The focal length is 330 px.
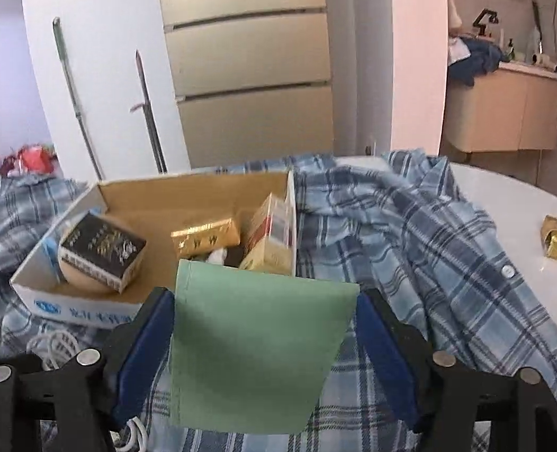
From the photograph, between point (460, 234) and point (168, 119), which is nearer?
point (460, 234)

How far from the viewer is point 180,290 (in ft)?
0.377

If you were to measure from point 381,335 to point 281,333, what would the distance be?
0.137 feet

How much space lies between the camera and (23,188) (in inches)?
14.91

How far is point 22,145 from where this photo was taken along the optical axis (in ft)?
7.999

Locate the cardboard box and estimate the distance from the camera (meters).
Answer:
(157,225), 0.345 meters

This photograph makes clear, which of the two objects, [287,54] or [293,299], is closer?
[293,299]

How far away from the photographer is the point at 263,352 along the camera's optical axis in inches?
4.77

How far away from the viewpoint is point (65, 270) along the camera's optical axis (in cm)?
23.6

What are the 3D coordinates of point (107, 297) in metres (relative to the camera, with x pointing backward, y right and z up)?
(-0.254, -0.149, -0.065)

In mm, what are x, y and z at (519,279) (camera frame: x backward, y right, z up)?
(-223, 209, -49)

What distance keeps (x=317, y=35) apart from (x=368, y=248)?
868mm

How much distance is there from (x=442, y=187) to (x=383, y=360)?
0.983ft

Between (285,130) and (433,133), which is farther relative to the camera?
(433,133)

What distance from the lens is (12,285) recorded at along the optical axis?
208 millimetres

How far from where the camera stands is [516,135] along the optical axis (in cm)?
120.4

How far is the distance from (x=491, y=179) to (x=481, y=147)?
42.98 inches

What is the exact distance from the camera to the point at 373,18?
43.19 inches
